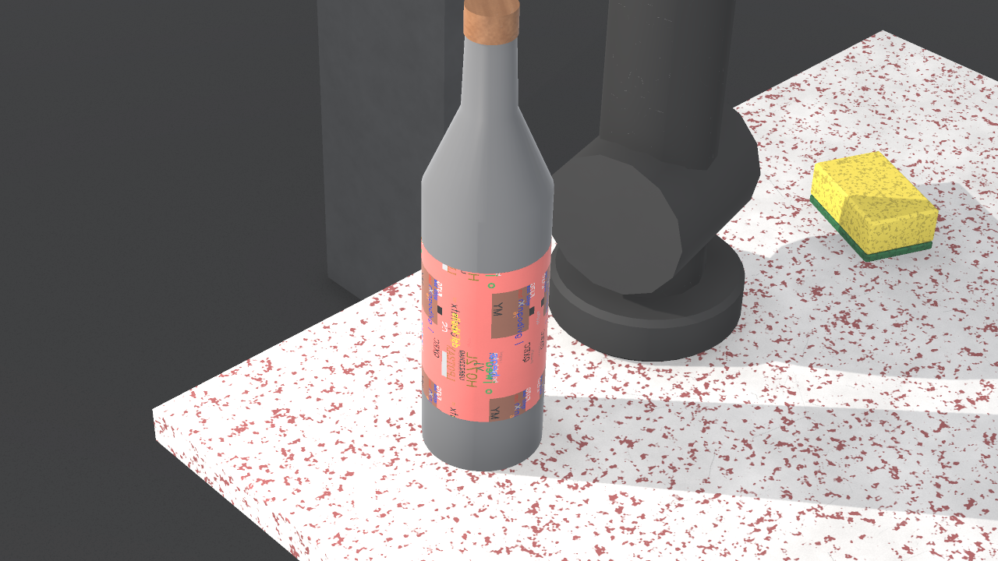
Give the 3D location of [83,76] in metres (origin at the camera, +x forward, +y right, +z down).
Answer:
(3.327, -0.749, -0.367)

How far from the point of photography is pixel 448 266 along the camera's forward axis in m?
1.053

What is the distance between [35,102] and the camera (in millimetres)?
3251

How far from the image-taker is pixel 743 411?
1.188 m

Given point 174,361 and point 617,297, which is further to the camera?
point 174,361

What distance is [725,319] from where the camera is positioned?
4.035 ft

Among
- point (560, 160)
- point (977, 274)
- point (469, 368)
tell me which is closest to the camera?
point (469, 368)

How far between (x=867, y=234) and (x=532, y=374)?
0.329 meters

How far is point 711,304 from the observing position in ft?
4.009

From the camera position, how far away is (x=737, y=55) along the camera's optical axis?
3445 millimetres

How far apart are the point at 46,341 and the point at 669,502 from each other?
176.1 cm

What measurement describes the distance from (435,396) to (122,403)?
5.111 feet

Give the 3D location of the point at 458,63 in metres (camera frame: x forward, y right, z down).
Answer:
(2.424, -0.054, -0.285)

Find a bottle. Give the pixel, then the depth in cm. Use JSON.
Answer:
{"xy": [486, 262], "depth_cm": 104.3}

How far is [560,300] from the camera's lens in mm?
1237

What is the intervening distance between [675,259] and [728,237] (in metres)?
0.190

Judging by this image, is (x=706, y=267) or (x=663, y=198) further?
(x=706, y=267)

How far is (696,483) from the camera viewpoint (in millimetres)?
1131
